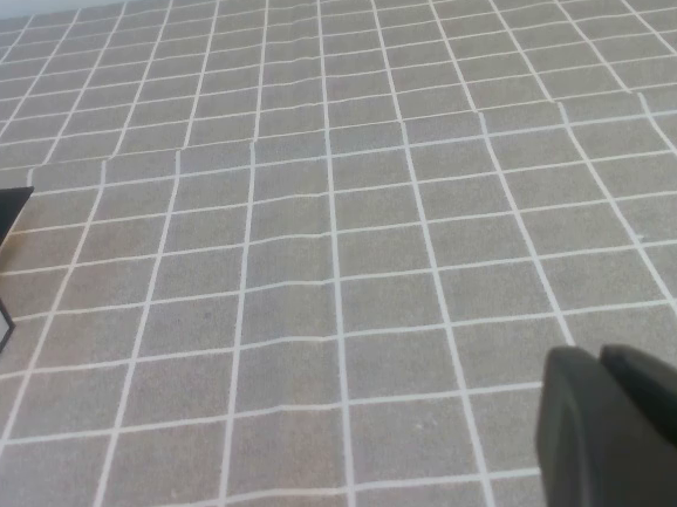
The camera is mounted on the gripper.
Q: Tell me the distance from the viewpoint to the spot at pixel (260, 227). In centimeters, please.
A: 40.0 cm.
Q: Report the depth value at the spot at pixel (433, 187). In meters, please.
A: 0.414 m.
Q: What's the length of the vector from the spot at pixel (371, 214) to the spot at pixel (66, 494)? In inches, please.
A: 8.4 in.
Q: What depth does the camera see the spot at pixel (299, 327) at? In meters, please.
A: 0.333 m.
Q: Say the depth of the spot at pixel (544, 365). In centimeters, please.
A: 30.2 cm.
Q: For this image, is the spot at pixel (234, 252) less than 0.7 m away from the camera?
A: Yes.
